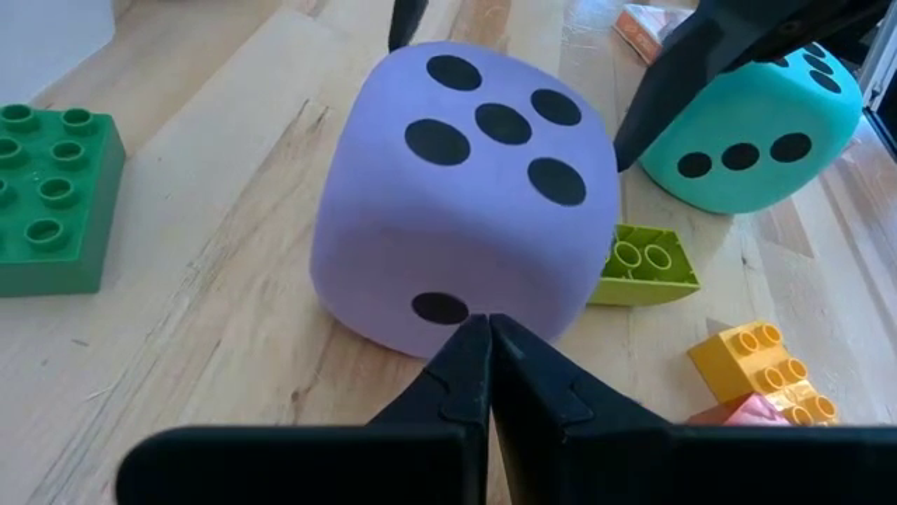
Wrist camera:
Vertical gripper aim correction toward the teal die located at (761,132) (wrist cam): Up
planar end effector move to the green brick located at (60,146): 139 millimeters to the left, 39 millimeters up
the teal die located at (761,132) left/right of gripper: Right
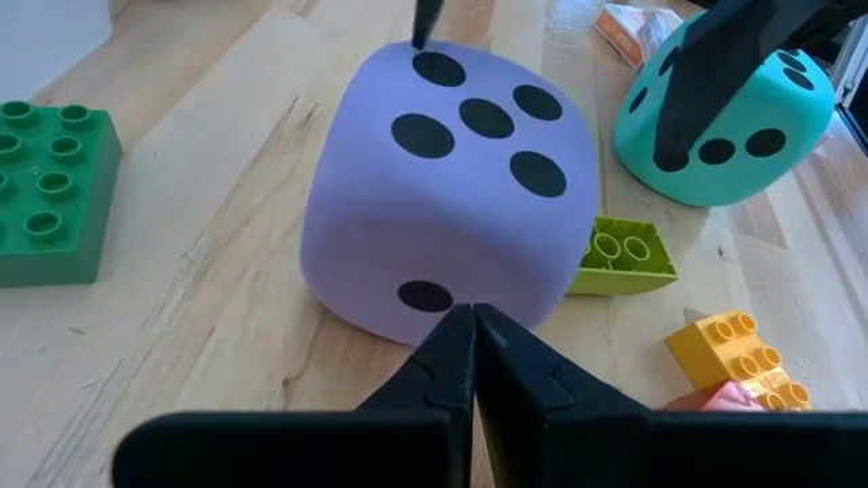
Vertical gripper aim correction toward the die located at (453,197) (wrist cam): Up
planar end effector move to the green brick located at (58,141): 139 millimeters to the left, 39 millimeters up
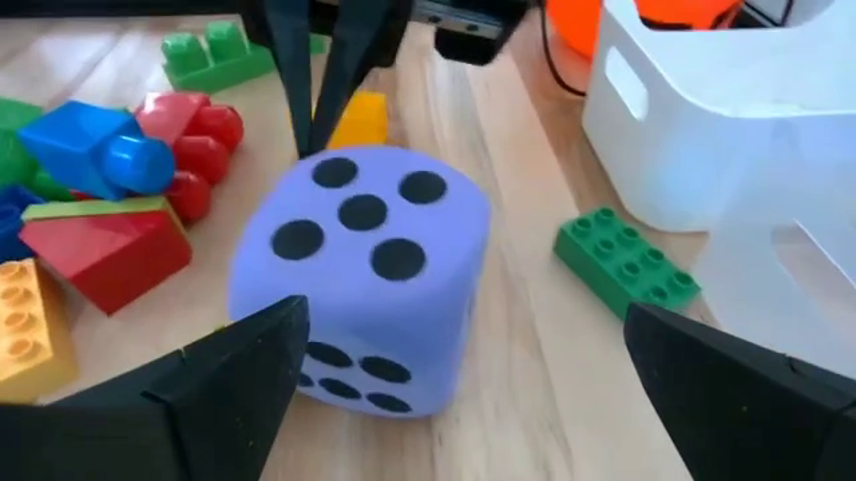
Vertical gripper aim correction toward the yellow brick located at (36,348) (wrist cam): Down
planar end effector move to the purple die located at (364,239): 30 millimeters to the left, 9 millimeters up
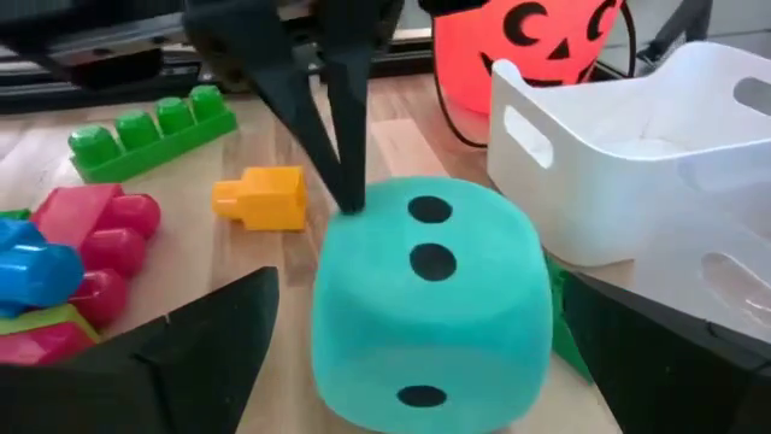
planar end effector move to the teal die: 3 millimeters to the right, 9 millimeters down
